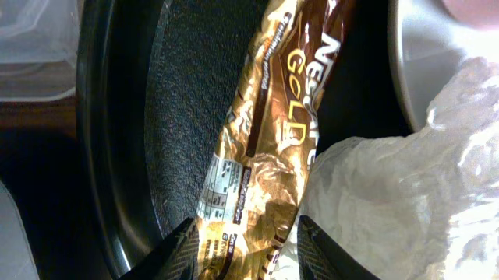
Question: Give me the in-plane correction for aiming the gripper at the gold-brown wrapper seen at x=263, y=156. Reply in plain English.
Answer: The planar move that aligns the end effector with the gold-brown wrapper is 0.5 cm right and 3.0 cm up.

